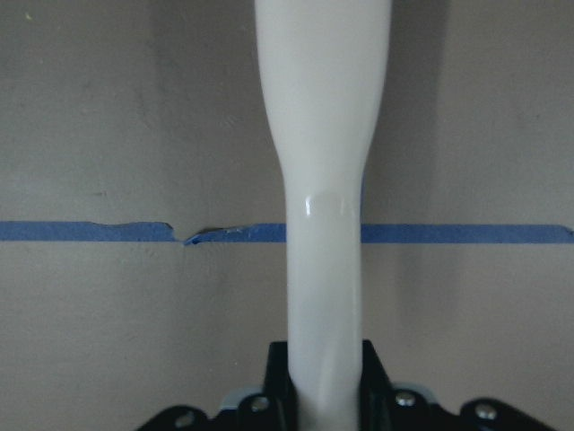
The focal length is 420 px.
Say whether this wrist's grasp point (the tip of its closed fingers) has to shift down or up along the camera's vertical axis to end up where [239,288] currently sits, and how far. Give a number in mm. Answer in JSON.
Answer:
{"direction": "up", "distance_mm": 22}

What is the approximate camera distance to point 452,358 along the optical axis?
0.738 ft

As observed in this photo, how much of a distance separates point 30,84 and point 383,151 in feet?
0.49

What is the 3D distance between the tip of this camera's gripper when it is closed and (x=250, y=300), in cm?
6.0

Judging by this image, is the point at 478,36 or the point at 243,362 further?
the point at 243,362

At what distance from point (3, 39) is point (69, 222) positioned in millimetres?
80

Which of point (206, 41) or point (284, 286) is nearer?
point (206, 41)

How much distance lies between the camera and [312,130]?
12.6 cm

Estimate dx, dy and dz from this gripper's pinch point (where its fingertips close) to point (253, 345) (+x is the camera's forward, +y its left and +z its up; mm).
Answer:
(59, 31, -10)

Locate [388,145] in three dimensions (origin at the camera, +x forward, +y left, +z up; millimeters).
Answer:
(183, -44, 31)

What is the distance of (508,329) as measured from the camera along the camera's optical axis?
21.9 cm

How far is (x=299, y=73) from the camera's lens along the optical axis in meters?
0.12

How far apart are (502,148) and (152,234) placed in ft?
0.54

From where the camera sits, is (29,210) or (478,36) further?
(29,210)

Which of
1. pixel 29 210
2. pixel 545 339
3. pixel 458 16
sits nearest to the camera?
pixel 458 16

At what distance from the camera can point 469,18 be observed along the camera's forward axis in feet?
0.54

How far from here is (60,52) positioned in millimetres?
167

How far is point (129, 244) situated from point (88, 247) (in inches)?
0.78

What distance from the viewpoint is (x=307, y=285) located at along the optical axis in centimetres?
13.2

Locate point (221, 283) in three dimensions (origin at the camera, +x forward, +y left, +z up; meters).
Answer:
(0.206, 0.033, -0.033)

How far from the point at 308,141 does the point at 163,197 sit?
0.09 m

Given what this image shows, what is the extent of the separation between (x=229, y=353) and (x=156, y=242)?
72 mm

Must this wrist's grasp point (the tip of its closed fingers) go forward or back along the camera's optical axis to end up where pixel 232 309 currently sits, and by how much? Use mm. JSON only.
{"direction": "forward", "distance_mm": 51}

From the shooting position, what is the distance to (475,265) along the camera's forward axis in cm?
20.5

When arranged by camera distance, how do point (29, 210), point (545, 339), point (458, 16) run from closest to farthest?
1. point (458, 16)
2. point (29, 210)
3. point (545, 339)

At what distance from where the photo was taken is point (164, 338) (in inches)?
8.55

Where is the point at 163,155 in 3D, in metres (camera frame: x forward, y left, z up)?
(0.183, 0.055, 0.027)
